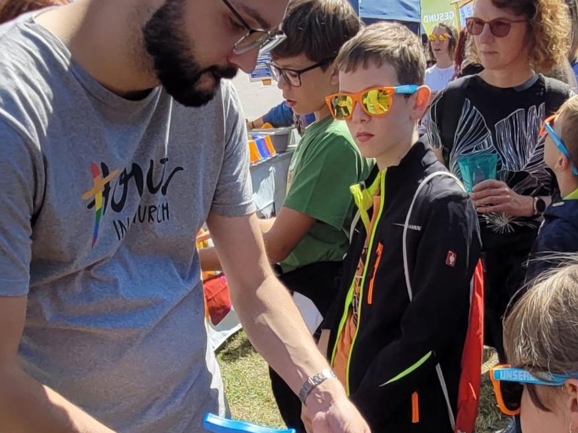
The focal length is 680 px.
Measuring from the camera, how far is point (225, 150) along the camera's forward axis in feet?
5.25

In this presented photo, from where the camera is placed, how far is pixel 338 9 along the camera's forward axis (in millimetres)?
2535

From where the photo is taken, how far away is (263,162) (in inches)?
203

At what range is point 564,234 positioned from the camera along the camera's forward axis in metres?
2.06

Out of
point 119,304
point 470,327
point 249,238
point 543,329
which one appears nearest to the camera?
point 543,329

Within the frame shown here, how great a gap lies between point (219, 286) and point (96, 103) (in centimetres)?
257

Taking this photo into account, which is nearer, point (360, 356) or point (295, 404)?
point (360, 356)

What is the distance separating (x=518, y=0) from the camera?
2805 mm

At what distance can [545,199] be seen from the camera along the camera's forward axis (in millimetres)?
2650

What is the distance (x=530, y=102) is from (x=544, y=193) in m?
0.42

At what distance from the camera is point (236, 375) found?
4.50 metres

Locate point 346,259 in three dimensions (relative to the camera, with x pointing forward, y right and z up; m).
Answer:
(2.40, 0.20, -0.16)

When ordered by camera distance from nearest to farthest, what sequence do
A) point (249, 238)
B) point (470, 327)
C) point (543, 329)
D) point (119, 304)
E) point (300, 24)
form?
1. point (543, 329)
2. point (119, 304)
3. point (249, 238)
4. point (470, 327)
5. point (300, 24)

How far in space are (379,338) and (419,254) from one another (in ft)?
0.99

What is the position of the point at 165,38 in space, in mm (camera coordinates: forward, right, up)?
(1245, -219, 315)

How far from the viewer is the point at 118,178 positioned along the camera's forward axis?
1.30 metres

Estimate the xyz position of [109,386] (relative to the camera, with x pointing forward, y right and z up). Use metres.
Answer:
(1.34, -0.35, -0.34)

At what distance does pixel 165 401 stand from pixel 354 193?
110 centimetres

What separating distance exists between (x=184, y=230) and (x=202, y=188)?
0.11 meters

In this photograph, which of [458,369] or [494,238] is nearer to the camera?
[458,369]

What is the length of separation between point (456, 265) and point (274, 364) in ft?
2.04

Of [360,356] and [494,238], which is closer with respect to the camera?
[360,356]

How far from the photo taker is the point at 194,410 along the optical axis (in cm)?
149
